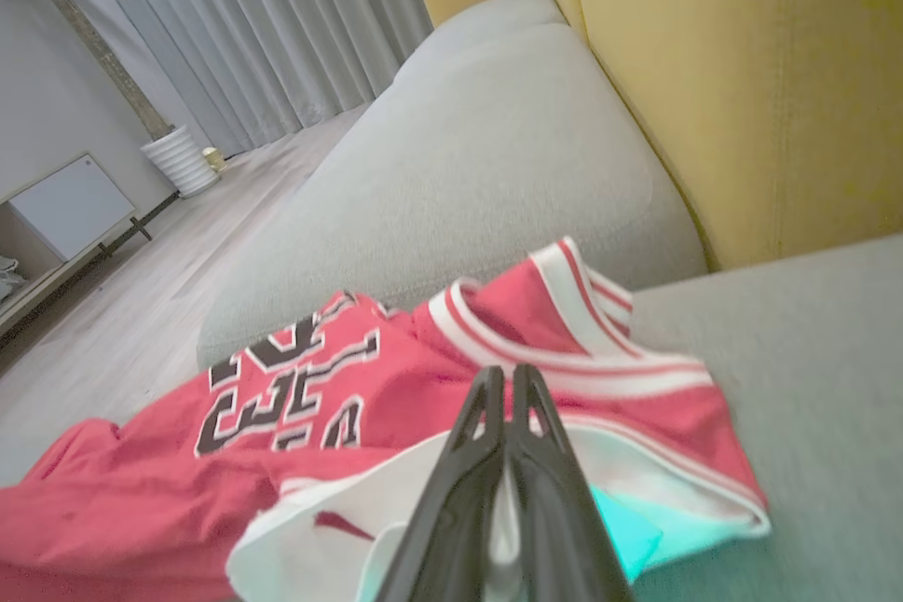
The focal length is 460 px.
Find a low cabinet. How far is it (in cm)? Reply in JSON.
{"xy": [1, 250], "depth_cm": 195.6}
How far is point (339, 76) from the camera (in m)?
3.25
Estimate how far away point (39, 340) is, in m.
1.87
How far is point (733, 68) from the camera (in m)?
0.30
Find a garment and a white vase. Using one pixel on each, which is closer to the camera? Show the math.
Garment: at (140, 522), depth ≈ 17.9 cm
White vase: at (177, 157), depth ≈ 286.3 cm
Depths: 17.9 < 286.3
Closer to the camera: garment
